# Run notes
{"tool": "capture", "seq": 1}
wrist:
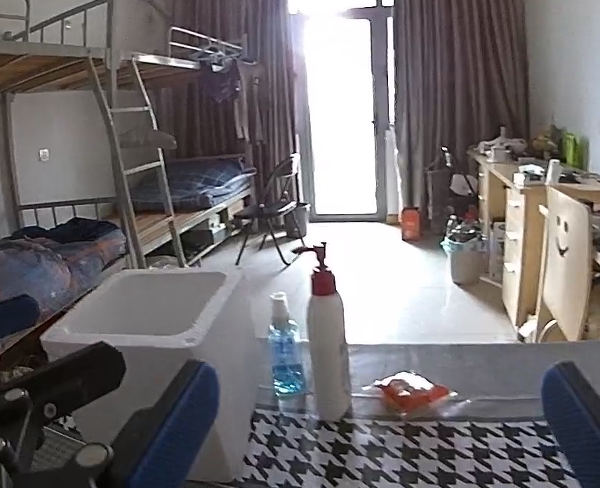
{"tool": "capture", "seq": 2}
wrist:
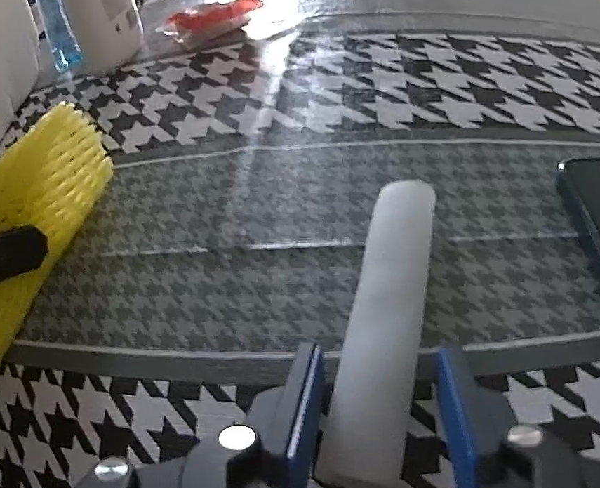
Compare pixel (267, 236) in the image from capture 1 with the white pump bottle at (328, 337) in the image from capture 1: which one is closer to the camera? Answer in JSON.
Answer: {"answer": "white pump bottle at (328, 337) in the image from capture 1"}
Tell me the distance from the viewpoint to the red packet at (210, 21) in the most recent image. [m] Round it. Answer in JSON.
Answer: {"answer_m": 0.3}
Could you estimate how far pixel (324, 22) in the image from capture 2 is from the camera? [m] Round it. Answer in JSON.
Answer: {"answer_m": 0.3}
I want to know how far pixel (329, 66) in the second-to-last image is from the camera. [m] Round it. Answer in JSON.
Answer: {"answer_m": 3.8}
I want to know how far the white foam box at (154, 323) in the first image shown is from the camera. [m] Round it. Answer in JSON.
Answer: {"answer_m": 0.5}
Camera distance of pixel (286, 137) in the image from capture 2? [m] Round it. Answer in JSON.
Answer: {"answer_m": 0.2}
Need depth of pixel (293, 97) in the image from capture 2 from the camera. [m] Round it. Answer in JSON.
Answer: {"answer_m": 0.2}
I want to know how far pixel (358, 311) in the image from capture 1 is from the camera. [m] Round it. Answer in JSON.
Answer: {"answer_m": 2.4}
